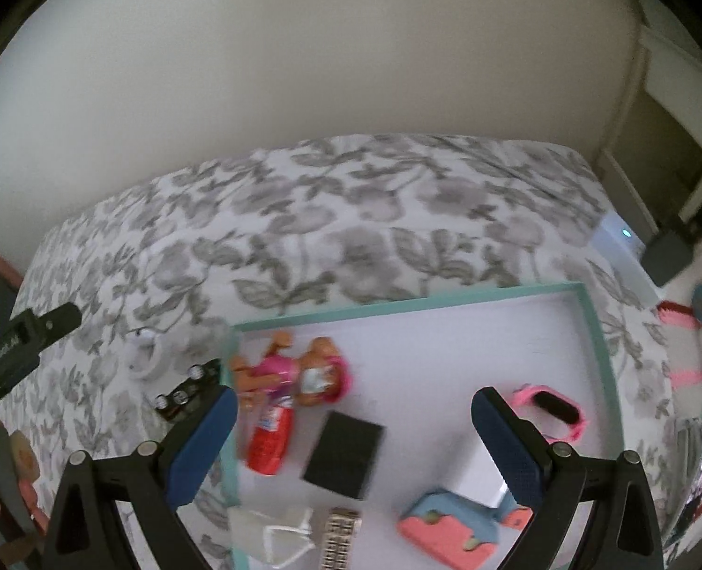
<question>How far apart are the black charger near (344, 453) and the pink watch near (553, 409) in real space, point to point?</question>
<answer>15cm</answer>
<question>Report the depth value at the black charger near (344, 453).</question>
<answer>15cm</answer>
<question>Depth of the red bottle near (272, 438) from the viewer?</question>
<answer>17cm</answer>
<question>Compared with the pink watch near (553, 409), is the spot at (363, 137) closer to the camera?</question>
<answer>no</answer>
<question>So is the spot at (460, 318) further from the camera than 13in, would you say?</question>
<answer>no</answer>
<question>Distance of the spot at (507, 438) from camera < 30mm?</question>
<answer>no</answer>
